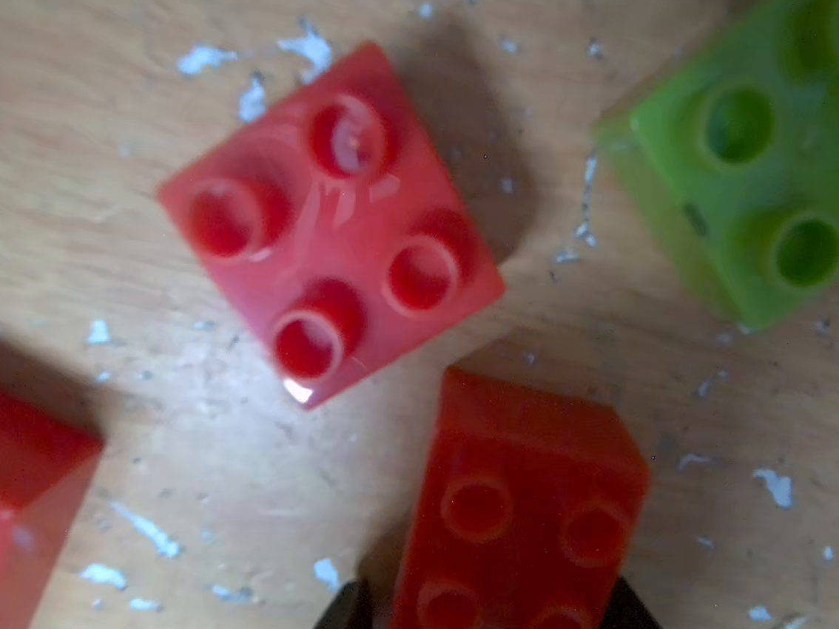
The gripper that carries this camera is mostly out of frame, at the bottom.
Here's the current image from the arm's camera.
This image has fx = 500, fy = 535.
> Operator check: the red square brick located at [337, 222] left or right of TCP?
My answer: left.
